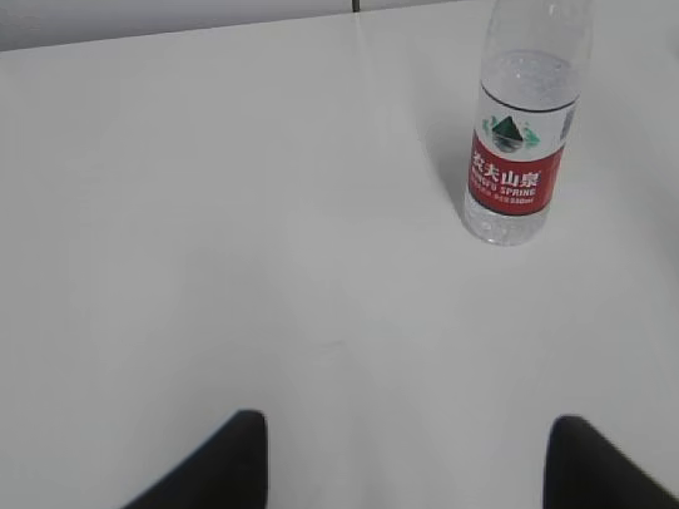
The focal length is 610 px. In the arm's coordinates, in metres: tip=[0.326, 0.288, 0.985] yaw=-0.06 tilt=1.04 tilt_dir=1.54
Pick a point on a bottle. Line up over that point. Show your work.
Bottle: at (535, 58)
Going straight down, the gripper lands: below the image
Gap right in the image ≈ 0.066 m
Gap up in the image ≈ 0.252 m
Image right, in the arm's axes = (cos(yaw), sin(yaw)) = (cos(-0.06), sin(-0.06)) = (0.998, -0.060)
Image up, in the arm's axes = (-sin(yaw), cos(yaw)) = (0.060, 0.998)
Move = gap right × image right + gap up × image up = 0.066 × (0.998, -0.060) + 0.252 × (0.060, 0.998) = (0.081, 0.248) m
Goal = tip + move = (0.326, 0.288) + (0.081, 0.248) = (0.407, 0.536) m
Length of the move = √(0.081² + 0.248²) = 0.261 m
Lined up already (within 0.02 m)? 0.261 ≥ 0.02, so no
